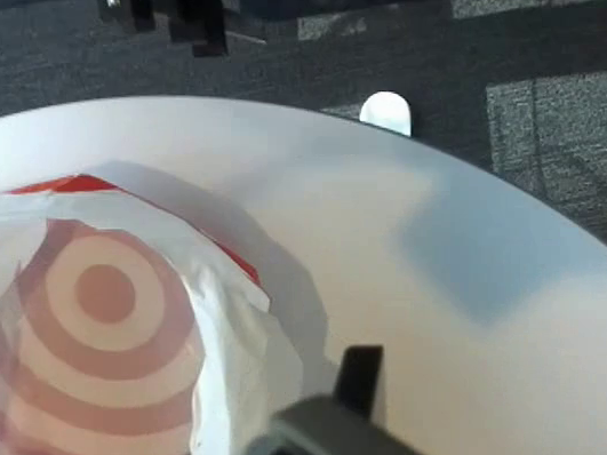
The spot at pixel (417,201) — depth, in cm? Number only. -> 55.2
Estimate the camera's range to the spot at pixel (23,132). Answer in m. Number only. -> 0.641
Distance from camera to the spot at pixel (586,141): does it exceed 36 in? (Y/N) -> Y
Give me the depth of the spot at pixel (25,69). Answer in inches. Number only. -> 59.6
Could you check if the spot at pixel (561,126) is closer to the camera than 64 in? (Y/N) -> Y
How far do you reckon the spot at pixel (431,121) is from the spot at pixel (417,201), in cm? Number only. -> 80.8
